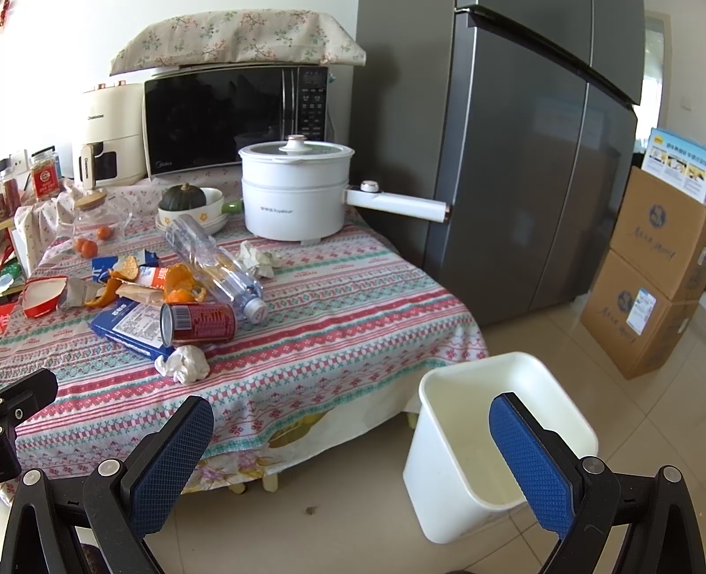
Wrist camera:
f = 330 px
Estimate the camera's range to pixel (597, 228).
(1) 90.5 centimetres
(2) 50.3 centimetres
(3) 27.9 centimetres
1
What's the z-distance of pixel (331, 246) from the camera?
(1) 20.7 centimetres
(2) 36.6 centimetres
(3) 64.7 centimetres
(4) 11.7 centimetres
3
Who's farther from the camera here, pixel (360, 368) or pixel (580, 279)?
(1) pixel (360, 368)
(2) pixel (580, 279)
2
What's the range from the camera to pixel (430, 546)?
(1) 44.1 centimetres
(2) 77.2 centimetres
1
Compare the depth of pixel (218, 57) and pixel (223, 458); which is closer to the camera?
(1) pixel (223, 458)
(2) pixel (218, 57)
1
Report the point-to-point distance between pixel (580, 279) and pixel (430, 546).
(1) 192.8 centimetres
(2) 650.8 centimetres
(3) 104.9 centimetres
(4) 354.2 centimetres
3
